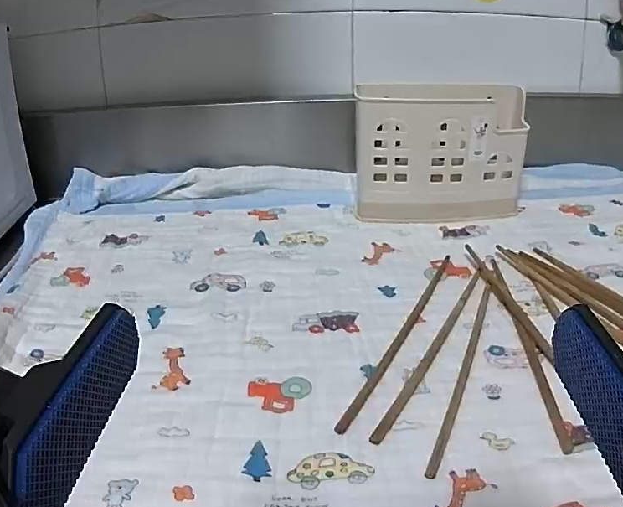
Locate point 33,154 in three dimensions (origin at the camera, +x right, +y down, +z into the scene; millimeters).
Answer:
(-393, -123, 640)

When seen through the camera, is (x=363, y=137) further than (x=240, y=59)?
No

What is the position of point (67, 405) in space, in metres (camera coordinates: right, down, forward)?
(-0.044, 0.029, 0.083)

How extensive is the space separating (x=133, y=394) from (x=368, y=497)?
0.183 m

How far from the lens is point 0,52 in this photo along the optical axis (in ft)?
1.634

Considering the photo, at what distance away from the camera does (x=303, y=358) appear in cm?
39.6

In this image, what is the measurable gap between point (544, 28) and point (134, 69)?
55.5 centimetres

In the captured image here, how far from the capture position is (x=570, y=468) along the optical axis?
0.281 meters

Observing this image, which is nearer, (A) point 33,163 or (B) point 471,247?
(B) point 471,247

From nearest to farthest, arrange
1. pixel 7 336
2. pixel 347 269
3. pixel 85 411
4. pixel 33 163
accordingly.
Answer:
pixel 85 411 → pixel 7 336 → pixel 347 269 → pixel 33 163

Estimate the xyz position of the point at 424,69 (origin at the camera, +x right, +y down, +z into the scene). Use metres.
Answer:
(0.146, -0.235, 0.627)

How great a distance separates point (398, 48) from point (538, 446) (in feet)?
1.643

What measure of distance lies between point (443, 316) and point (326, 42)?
37.5cm

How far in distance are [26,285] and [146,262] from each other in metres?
0.131

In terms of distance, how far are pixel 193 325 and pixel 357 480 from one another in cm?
19.9

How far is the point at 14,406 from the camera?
7.8 cm

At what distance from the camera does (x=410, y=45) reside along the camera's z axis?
0.611 meters

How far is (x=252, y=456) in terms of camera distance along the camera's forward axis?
31.5 cm

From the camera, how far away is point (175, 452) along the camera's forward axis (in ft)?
1.032

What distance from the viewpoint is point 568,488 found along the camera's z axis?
267mm

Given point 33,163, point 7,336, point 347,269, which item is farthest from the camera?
point 33,163

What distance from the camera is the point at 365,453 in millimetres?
314

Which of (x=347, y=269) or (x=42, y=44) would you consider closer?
(x=347, y=269)
